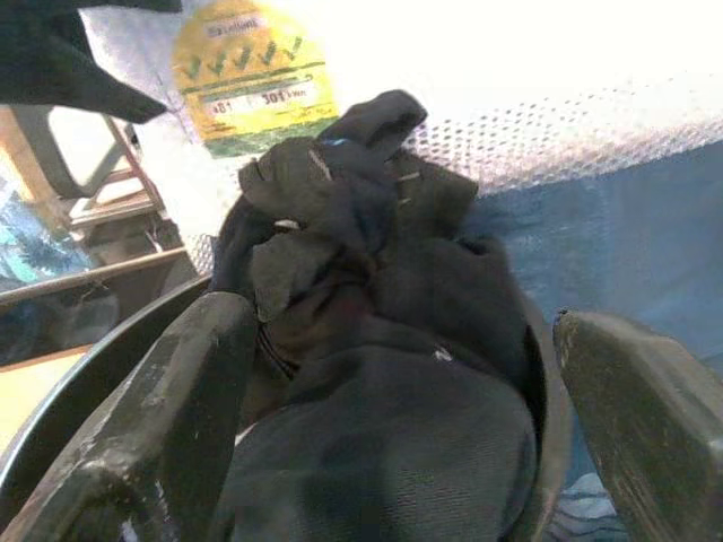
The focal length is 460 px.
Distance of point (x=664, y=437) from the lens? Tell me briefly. Close to 6.6 centimetres.
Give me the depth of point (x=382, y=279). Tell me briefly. I'd say 21.6 centimetres.
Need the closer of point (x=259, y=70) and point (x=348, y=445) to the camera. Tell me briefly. It looks like point (x=348, y=445) is nearer.
